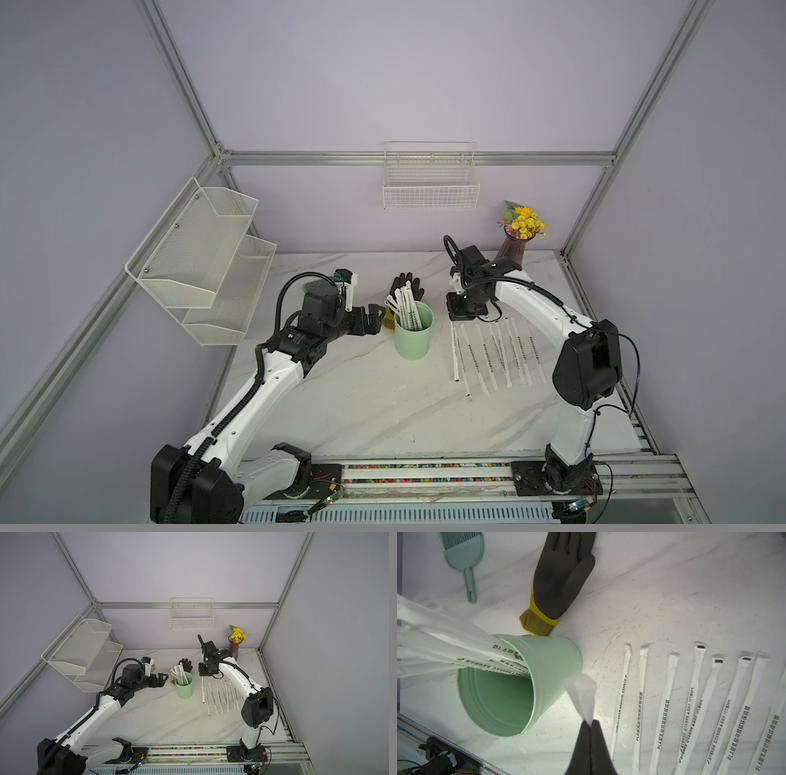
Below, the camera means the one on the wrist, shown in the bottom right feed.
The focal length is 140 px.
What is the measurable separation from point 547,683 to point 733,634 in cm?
29.3

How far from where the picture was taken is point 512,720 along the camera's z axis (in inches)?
6.75

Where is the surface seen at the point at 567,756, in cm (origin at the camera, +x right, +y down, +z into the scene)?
(-4.9, 22.3, 30.8)

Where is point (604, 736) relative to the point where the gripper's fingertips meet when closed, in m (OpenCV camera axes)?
(0.032, 0.115, 0.187)

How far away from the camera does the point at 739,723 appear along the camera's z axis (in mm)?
224

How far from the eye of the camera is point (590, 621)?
0.894ft

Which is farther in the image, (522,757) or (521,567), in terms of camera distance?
(522,757)

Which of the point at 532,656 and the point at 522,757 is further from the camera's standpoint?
the point at 522,757

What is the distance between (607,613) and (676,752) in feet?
0.886

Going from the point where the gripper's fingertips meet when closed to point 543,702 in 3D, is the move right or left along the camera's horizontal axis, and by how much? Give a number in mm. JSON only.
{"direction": "left", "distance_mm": 50}

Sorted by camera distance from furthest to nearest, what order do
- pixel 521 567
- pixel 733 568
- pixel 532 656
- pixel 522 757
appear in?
pixel 522 757
pixel 521 567
pixel 733 568
pixel 532 656

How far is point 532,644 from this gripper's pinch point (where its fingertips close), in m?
0.108

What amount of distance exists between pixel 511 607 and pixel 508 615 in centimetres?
2.0

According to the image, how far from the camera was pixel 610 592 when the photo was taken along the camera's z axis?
0.851 feet

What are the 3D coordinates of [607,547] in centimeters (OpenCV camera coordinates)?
(3.5, -17.9, 25.4)

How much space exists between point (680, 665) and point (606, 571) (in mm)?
209

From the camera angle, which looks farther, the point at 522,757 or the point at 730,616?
the point at 522,757

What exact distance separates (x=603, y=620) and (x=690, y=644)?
0.155 meters

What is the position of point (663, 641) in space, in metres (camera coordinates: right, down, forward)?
(0.134, -0.016, 0.243)

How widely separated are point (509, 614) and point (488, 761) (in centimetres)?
37.1

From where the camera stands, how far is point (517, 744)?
0.340m

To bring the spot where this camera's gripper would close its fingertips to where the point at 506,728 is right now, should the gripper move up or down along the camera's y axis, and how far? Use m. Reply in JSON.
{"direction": "down", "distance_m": 0.033}

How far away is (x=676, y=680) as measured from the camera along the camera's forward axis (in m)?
0.243

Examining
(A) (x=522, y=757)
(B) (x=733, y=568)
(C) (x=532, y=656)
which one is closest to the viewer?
(C) (x=532, y=656)

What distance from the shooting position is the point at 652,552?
237 millimetres

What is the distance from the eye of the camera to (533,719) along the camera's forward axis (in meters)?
0.140

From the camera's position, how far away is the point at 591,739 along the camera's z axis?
0.246ft
